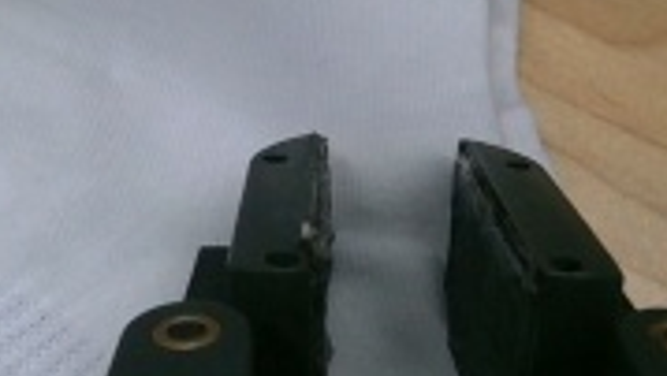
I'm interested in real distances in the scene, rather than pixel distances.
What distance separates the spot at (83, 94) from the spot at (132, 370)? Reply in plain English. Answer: Somewhere around 0.070m.
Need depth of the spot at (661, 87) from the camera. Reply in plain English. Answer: The camera is 0.129m from the spot at (661, 87).
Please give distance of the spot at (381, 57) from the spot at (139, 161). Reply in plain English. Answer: They're about 0.039m apart.
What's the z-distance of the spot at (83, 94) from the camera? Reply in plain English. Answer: Around 0.124m.
